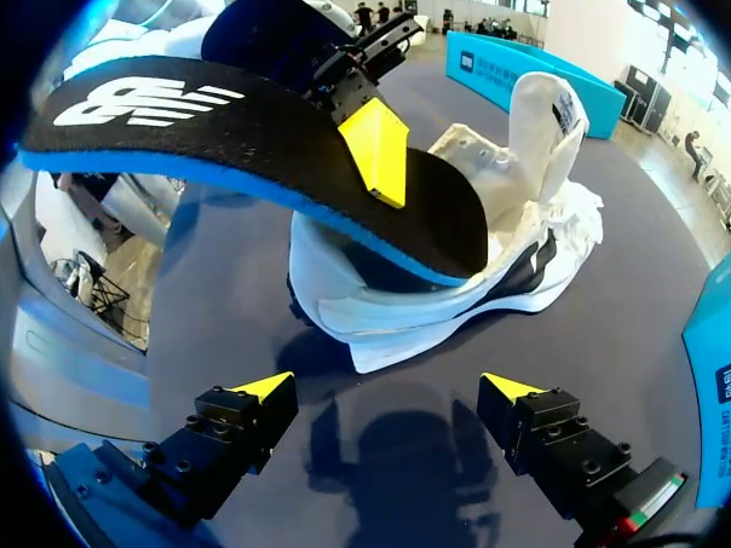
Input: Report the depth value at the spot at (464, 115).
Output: 0.37 metres from the camera.
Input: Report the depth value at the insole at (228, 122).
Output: 0.05 metres from the camera.
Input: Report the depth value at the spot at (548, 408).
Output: 0.06 metres from the camera.
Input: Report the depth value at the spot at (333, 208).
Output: 0.07 metres from the camera.
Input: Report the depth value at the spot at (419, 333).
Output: 0.16 metres from the camera.
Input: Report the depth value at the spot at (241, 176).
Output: 0.05 metres from the camera.
